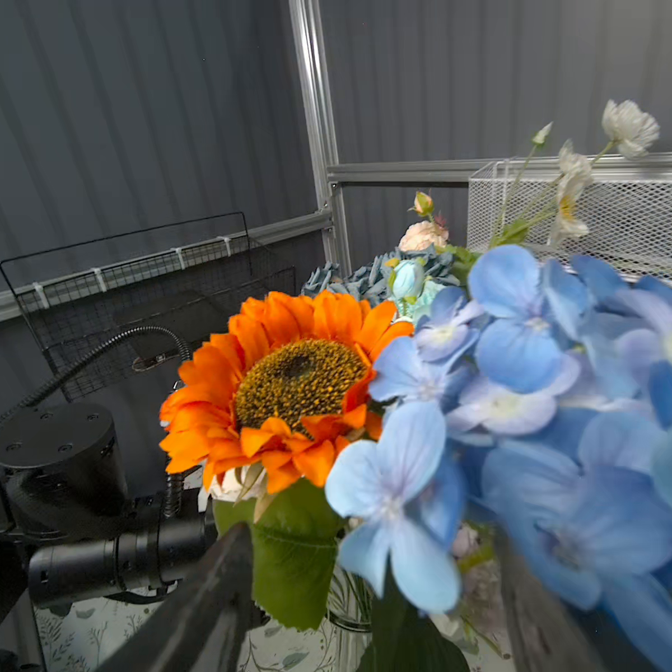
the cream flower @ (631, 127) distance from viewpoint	0.39 meters
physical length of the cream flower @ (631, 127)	0.06 meters
